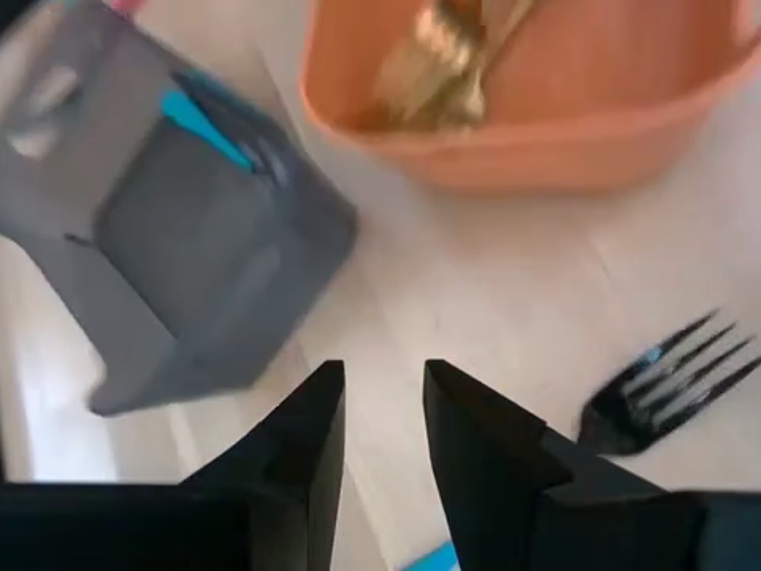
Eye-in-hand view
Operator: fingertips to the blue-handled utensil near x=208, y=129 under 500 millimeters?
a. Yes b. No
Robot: a
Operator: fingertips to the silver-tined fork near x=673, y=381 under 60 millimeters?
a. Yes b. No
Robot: b
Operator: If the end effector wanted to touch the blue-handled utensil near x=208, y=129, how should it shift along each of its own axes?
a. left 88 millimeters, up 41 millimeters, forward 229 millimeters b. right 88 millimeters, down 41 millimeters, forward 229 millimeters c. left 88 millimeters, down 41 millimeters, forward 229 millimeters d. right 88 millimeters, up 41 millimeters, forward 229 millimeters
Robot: a
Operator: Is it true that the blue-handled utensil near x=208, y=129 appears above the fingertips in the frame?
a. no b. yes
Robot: b
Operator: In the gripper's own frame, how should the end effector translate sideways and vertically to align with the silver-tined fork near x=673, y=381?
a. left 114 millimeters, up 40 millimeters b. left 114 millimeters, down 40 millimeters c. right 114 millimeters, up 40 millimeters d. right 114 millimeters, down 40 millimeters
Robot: d
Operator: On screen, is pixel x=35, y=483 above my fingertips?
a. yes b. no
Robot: b
